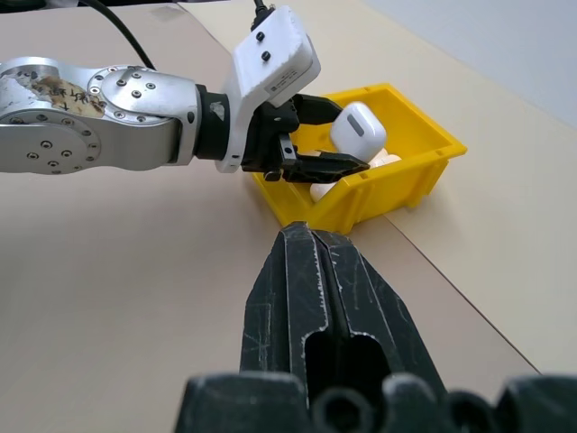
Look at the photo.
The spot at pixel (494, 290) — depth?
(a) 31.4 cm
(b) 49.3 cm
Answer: a
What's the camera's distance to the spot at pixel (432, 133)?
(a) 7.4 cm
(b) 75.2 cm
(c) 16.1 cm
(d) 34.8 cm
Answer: d
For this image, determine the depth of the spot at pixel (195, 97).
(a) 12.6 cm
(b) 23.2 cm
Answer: b
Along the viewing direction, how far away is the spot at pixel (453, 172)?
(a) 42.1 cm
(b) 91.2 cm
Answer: a
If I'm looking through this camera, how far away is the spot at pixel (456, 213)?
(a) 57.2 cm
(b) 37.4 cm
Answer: b
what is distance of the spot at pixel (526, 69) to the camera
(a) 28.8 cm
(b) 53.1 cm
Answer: b
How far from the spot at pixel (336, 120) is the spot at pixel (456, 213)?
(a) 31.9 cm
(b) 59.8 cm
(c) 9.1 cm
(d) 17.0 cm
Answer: d
